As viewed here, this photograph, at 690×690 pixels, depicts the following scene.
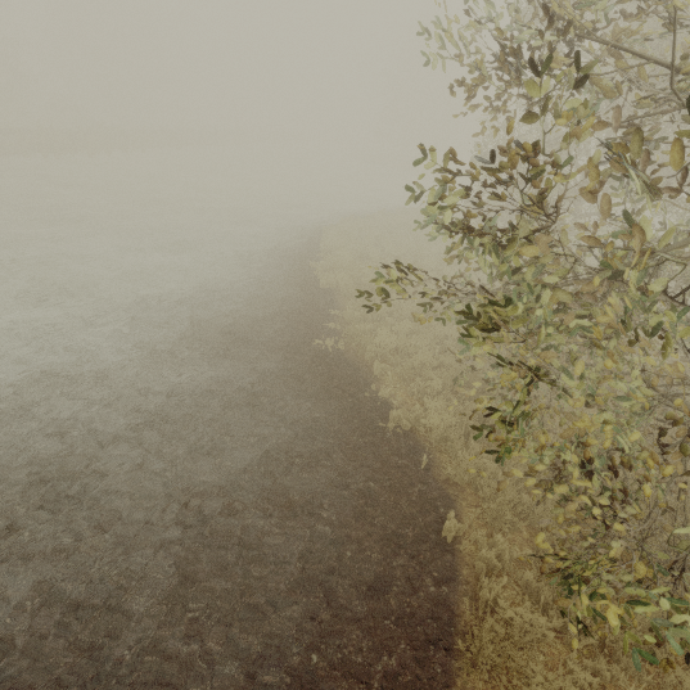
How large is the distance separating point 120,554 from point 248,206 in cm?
2043

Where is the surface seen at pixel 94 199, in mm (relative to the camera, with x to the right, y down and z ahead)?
(-12000, -6964, 19703)

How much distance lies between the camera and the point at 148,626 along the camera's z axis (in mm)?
4330

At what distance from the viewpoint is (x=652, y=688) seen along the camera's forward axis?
172 inches

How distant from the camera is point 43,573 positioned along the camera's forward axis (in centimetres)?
467

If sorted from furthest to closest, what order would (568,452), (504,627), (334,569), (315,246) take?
1. (315,246)
2. (334,569)
3. (504,627)
4. (568,452)

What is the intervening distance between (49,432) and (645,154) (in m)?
8.15

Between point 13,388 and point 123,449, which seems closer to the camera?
point 123,449

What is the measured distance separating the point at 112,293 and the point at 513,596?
37.3 ft

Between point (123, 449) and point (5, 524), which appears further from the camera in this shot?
point (123, 449)

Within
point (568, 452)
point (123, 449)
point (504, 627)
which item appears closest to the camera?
point (568, 452)

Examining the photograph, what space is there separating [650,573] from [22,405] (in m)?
8.86

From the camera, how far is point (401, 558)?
210 inches

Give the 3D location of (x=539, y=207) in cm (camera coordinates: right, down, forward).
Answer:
(138, -98, 295)

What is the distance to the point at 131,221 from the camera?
17309 millimetres

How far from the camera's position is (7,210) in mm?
16586

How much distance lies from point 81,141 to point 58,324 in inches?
1118

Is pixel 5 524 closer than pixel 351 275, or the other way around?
pixel 5 524

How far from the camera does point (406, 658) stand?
4340mm
